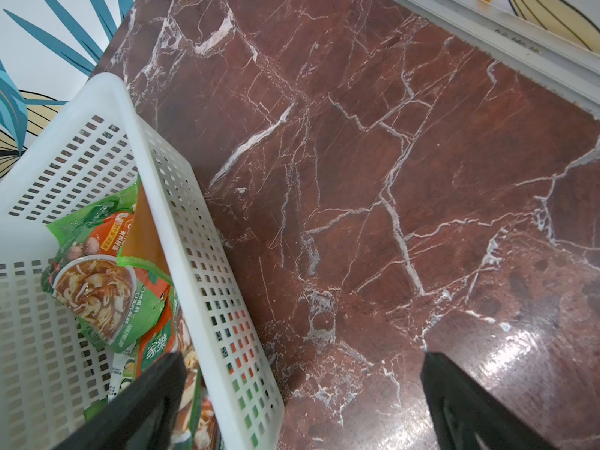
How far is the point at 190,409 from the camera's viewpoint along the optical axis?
20.2 cm

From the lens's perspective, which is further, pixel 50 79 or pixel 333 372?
pixel 50 79

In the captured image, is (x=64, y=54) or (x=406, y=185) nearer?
(x=406, y=185)

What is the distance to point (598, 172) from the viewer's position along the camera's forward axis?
16.8cm

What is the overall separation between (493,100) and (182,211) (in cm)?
26.0

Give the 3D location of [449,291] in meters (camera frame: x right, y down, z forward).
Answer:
(0.115, 0.048, 0.195)

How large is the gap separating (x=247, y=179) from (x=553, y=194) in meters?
0.257

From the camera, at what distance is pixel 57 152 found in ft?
0.819

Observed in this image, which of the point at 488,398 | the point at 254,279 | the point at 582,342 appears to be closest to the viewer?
the point at 488,398

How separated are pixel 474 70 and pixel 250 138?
213mm

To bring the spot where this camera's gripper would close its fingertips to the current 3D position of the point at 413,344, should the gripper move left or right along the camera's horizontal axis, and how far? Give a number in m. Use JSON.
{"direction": "right", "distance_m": 0.089}

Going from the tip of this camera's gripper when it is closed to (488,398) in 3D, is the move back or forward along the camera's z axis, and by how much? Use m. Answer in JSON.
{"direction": "back", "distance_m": 0.028}

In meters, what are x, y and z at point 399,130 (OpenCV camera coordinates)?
(0.087, -0.078, 0.220)

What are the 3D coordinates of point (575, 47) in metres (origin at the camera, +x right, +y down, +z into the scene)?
(0.240, -0.144, 0.216)

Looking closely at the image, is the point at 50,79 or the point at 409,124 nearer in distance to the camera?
the point at 409,124

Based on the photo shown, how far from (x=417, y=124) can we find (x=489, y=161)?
6.1 centimetres

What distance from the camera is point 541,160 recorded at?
0.180 metres

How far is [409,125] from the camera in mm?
217

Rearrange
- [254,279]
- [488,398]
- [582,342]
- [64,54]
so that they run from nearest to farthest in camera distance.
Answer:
[488,398] < [582,342] < [254,279] < [64,54]

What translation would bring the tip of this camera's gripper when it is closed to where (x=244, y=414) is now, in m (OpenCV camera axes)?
(-0.034, 0.055, 0.056)

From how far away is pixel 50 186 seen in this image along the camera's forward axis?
27.3 cm

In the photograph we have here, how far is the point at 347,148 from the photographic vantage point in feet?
0.775

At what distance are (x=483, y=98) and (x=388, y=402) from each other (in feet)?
0.780

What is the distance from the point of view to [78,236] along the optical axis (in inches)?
11.39

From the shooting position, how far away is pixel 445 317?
0.194 metres

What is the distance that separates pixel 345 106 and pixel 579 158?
0.578ft

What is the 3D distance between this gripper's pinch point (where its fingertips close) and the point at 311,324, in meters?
0.143
